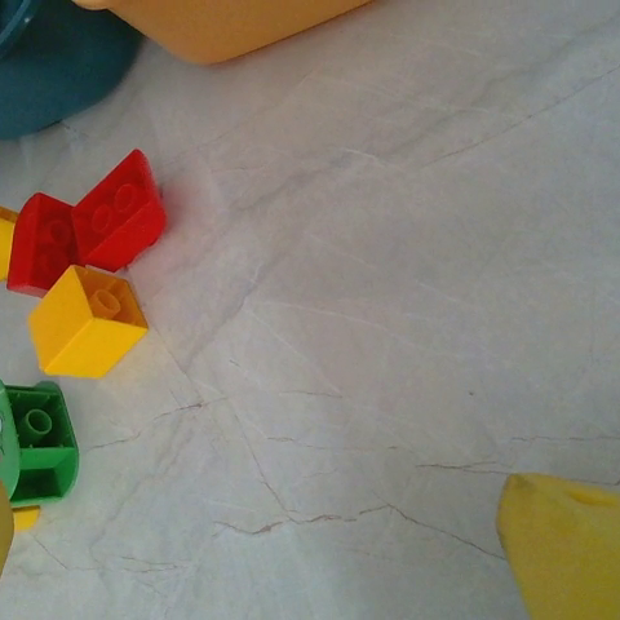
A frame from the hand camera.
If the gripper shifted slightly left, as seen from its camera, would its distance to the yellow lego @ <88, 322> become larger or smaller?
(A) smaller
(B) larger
(A) smaller
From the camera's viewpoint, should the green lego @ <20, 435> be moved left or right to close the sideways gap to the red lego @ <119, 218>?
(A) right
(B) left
(A) right
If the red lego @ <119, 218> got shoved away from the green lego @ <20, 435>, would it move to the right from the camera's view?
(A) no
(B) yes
(B) yes
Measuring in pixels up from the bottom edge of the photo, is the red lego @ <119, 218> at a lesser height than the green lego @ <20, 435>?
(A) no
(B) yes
(A) no
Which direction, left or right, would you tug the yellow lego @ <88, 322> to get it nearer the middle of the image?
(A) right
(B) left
(A) right
